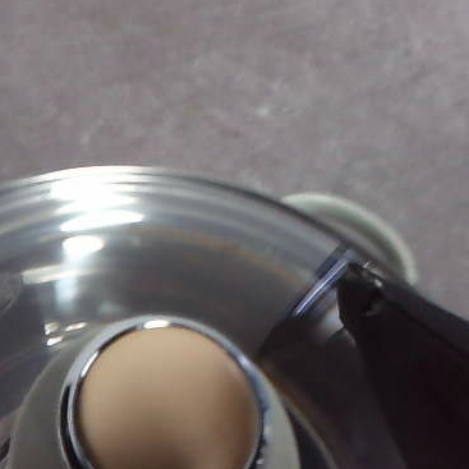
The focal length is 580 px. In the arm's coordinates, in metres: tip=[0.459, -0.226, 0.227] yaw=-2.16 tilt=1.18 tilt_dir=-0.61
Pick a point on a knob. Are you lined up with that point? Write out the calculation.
Knob: at (166, 404)
Spot straight below the gripper: (146, 326)
Gap right in the image ≈ 0.005 m
Gap up in the image ≈ -0.018 m
Image right, in the arm's axes = (cos(yaw), sin(yaw)) = (cos(-2.16), sin(-2.16)) = (-0.556, -0.831)
Image up, in the arm's axes = (-sin(yaw), cos(yaw)) = (0.831, -0.556)
Move = gap right × image right + gap up × image up = 0.005 × (-0.556, -0.831) + (-0.018) × (0.831, -0.556) = (-0.018, 0.006) m
New position = tip + move = (0.459, -0.226) + (-0.018, 0.006) = (0.441, -0.220) m
Distance to move = √((-0.018)² + 0.006²) = 0.019 m
Lined up (within 0.02 m)? 0.019 < 0.02, so yes
